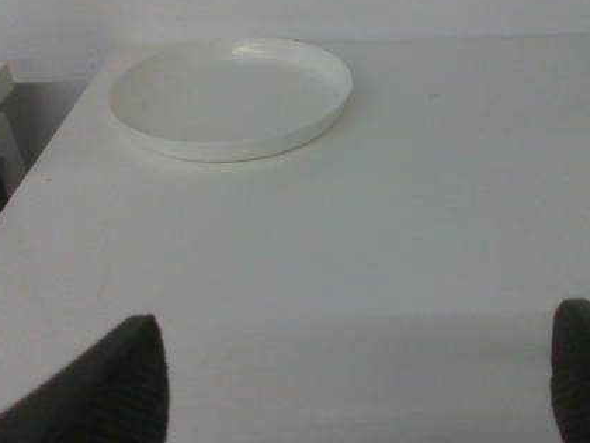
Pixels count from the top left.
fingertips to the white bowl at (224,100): 42.4 centimetres
